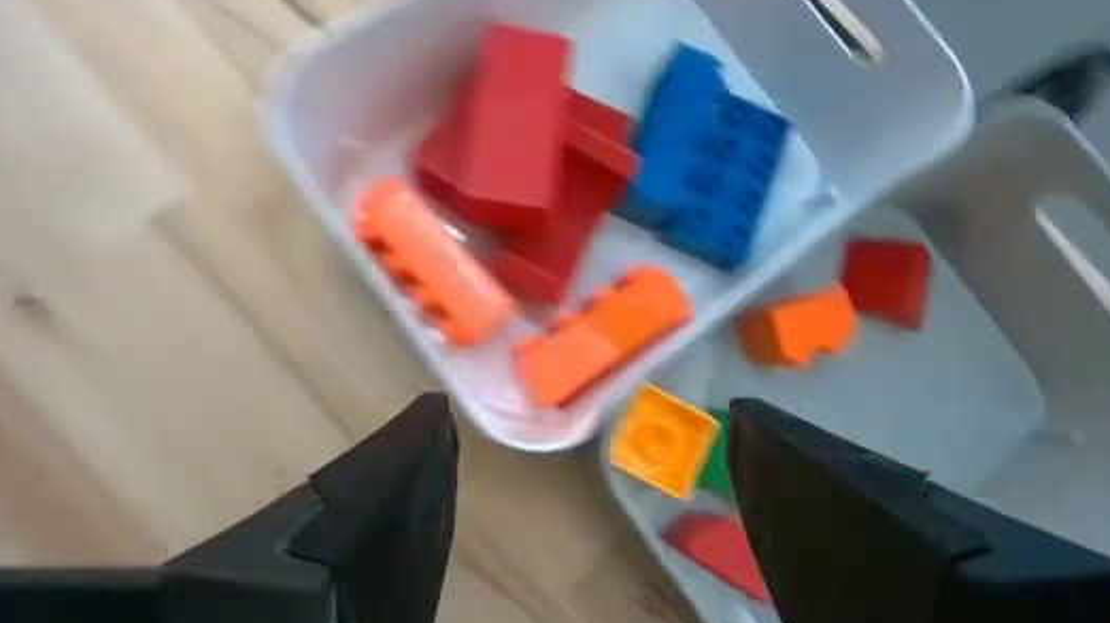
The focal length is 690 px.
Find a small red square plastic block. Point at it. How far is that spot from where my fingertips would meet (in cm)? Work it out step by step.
Where the fingertips would meet: at (601, 423), depth ≈ 10.9 cm
Small red square plastic block: at (887, 277), depth ≈ 28.3 cm
Ahead = object depth − fingertip depth = 28.3 − 10.9 = 17.4 cm
Right of the fingertips ≈ 13.5 cm
Down from the fingertips ≈ -3.0 cm
Distance = √(ahead² + right² + down²) = √(17.4² + 13.5² + (-3.0)²) = 22.2 cm
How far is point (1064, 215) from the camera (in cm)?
24.5
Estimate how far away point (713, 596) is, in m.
0.264
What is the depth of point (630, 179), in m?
0.245
